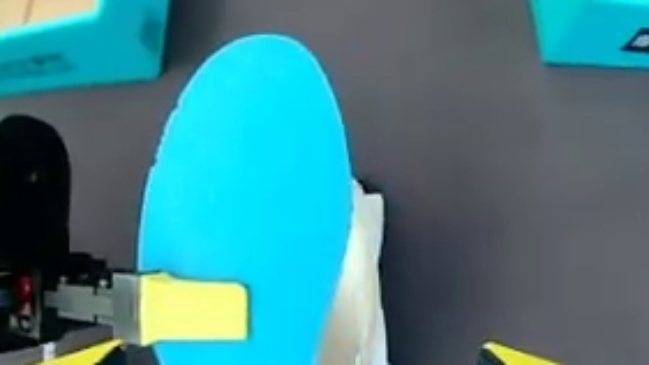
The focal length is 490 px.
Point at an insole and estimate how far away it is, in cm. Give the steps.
Location: (250, 278)
Opposite edges: (115, 291), (332, 304)
Apparent span = √((332 − 115)² + (304 − 291)²) = 217 px
Actual span ≈ 8.2 cm
Depth = focal length × actual span ÷ apparent span = 490 × 8.2 ÷ 217 = 18.5 cm
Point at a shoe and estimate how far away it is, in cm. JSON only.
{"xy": [356, 347], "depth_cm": 33.8}
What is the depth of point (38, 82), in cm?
50.2
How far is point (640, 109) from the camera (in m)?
0.435
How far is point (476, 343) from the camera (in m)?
0.420
